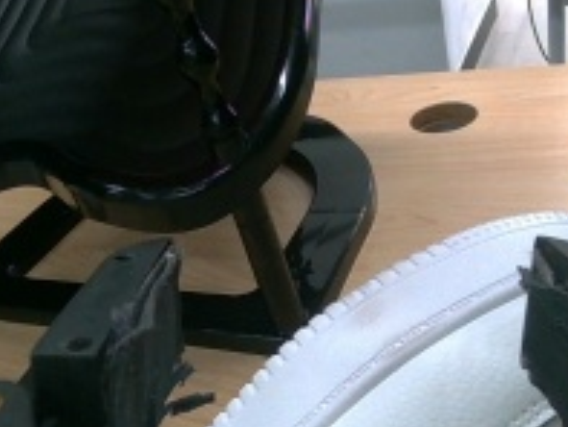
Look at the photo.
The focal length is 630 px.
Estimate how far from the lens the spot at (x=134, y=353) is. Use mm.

About 80mm

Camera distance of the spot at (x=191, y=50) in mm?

About 230mm

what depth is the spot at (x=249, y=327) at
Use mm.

About 320mm

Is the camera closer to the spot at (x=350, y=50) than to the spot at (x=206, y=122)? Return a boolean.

False

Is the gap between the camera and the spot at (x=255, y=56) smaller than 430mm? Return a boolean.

True

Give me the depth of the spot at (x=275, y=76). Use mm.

About 270mm

